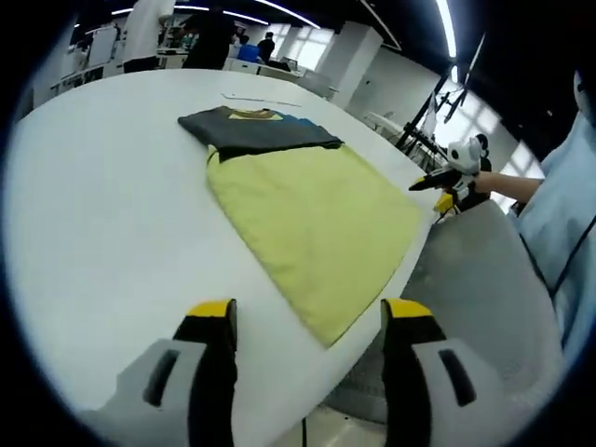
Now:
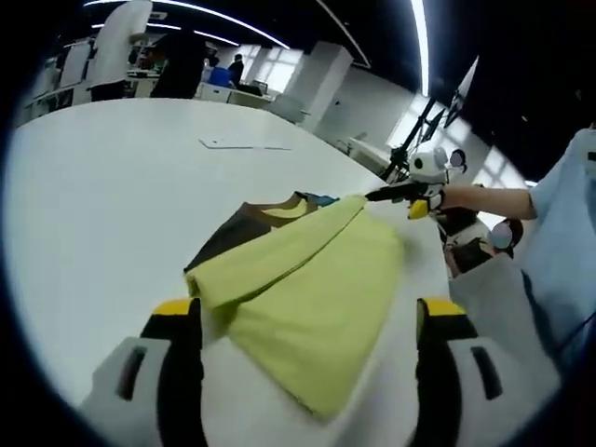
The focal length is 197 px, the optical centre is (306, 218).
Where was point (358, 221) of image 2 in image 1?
[341, 150]
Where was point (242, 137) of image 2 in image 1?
[258, 94]
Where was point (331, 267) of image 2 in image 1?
[297, 160]
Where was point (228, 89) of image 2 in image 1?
[256, 64]
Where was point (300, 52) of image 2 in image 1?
[330, 32]
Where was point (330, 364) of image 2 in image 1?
[267, 201]
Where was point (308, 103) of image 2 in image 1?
[337, 81]
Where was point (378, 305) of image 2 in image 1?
[332, 192]
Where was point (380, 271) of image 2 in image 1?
[346, 178]
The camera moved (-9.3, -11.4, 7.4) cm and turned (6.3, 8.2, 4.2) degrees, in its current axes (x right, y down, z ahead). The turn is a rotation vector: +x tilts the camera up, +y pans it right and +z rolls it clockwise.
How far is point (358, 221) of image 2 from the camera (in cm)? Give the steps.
Same point in image 1: (341, 150)
Lens distortion: small
With the camera's turn undone = (341, 150) rotated by (-6.3, -8.2, -4.2) degrees = (308, 173)
Disparity in x = 308 - 358 = -50 px
Pixels from centre = 308 - 306 = 2 px
Depth = (focal length × move right - pixels from centre × move ahead) / disparity = (197 × (-9.3) - 2 × 7.4) / (-50) = (-1832.1 - 14.8) / (-50) = -1846.9 / (-50) = 36.9 cm
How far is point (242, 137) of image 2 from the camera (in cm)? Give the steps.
Same point in image 1: (258, 94)
Lens distortion: too large to triangulate
Depth ≈ 48.1 cm
